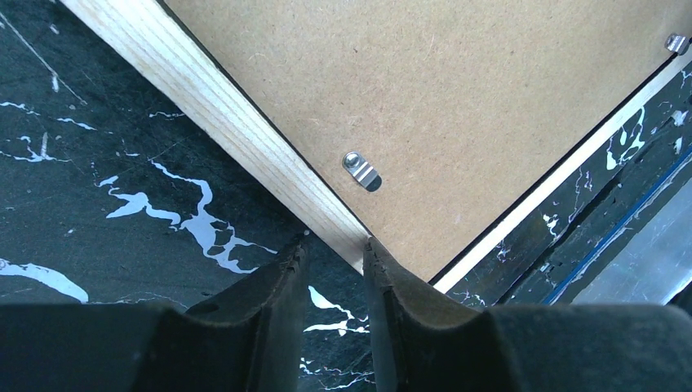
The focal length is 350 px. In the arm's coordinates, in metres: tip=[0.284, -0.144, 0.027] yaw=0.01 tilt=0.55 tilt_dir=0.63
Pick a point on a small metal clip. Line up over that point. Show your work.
Small metal clip: at (354, 162)
Going straight down, the gripper lands at: (333, 241)
Offset right in the image ≈ 0.009 m
Offset up in the image ≈ 0.034 m
Image right, in the arm's axes = (cos(yaw), sin(yaw)) = (cos(0.01), sin(0.01)) = (1.000, 0.010)
Image up, in the arm's axes = (-sin(yaw), cos(yaw)) = (-0.010, 1.000)
Move = offset right × image right + offset up × image up = 0.009 × (1.000, 0.010) + 0.034 × (-0.010, 1.000) = (0.009, 0.034) m
Target = tip + move = (0.284, -0.144) + (0.009, 0.034) = (0.293, -0.110) m
Distance to move = √(0.009² + 0.034²) = 0.035 m
Already lined up (within 0.02 m)? 0.035 ≥ 0.02, so no
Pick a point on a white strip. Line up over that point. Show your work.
White strip: at (606, 131)
Going straight down, the gripper lands at: (333, 241)
Offset right in the image ≈ 0.172 m
Offset up in the image ≈ 0.020 m
Image right, in the arm's axes = (cos(yaw), sin(yaw)) = (cos(0.01), sin(0.01)) = (1.000, 0.010)
Image up, in the arm's axes = (-sin(yaw), cos(yaw)) = (-0.010, 1.000)
Move = offset right × image right + offset up × image up = 0.172 × (1.000, 0.010) + 0.020 × (-0.010, 1.000) = (0.172, 0.022) m
Target = tip + move = (0.284, -0.144) + (0.172, 0.022) = (0.456, -0.122) m
Distance to move = √(0.172² + 0.022²) = 0.173 m
Already lined up (within 0.02 m)? 0.173 ≥ 0.02, so no
